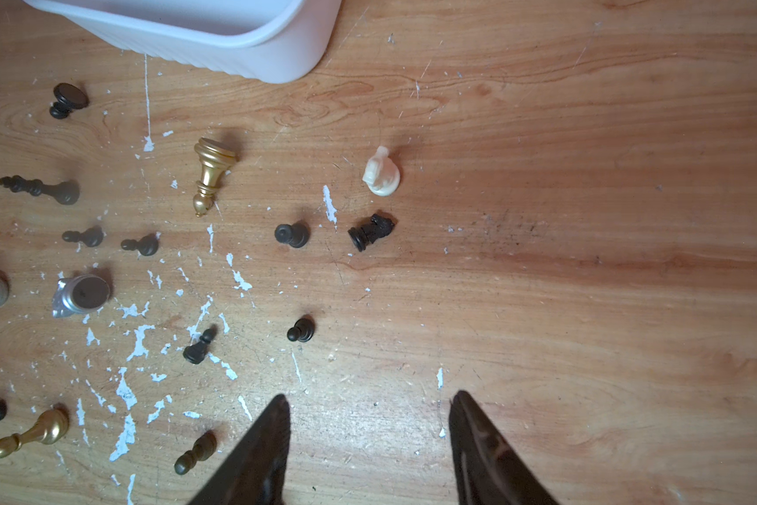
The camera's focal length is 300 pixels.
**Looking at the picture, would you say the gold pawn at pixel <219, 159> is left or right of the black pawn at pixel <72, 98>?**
right

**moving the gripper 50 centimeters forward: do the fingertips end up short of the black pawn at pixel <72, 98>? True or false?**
false

